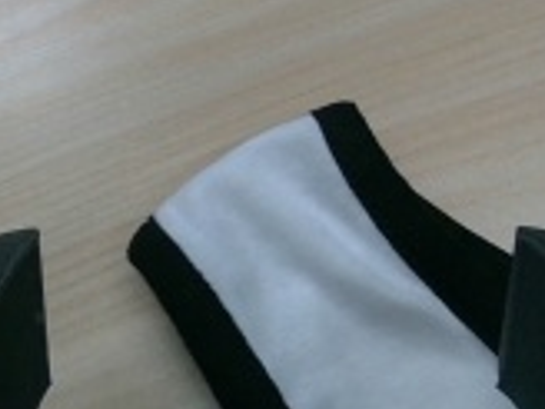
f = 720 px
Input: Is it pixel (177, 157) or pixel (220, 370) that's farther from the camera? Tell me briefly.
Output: Probably pixel (177, 157).
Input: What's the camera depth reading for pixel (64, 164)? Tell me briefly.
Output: Maybe 0.129 m.
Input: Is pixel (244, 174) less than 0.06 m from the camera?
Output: no
